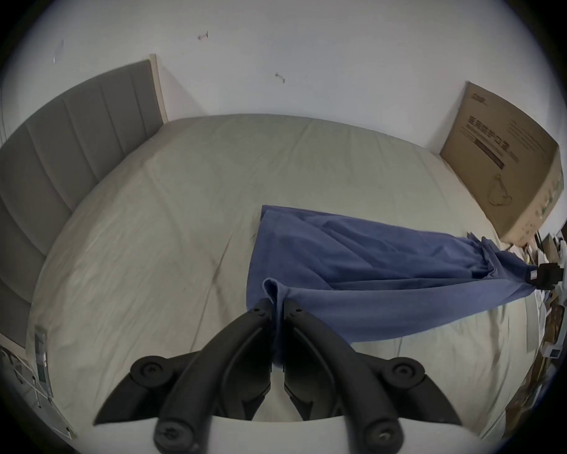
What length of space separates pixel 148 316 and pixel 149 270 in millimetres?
72

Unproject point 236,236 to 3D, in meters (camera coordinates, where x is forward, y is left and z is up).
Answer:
(0.263, 0.072, -0.015)

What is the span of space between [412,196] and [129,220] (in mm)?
649

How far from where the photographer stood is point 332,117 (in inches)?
26.57

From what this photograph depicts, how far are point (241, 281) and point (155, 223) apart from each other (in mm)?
199

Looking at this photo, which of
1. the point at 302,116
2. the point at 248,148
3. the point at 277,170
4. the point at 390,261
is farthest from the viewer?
the point at 302,116

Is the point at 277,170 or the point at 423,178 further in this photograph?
the point at 423,178

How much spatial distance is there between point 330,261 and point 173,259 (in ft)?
0.72

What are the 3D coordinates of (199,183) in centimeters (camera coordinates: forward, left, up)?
(33.8, 17.7, 9.2)

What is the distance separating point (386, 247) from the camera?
0.766ft

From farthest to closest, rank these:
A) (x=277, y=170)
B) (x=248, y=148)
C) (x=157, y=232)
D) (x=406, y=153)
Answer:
(x=406, y=153) → (x=248, y=148) → (x=277, y=170) → (x=157, y=232)

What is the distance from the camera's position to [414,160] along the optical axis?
20.47 inches

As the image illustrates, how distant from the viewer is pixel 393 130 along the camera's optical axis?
66.5 cm

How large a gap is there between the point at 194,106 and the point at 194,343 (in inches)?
36.50

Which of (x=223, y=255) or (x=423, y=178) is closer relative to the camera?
(x=223, y=255)

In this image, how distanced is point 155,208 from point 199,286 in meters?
0.20

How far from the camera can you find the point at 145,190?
318mm

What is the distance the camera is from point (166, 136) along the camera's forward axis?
522 mm

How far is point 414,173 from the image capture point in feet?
1.48

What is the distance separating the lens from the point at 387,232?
0.839ft

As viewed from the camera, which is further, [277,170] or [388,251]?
[277,170]

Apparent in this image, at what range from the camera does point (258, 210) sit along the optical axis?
0.980ft

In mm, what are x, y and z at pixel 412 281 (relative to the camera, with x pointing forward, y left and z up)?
(206, -188, -80)
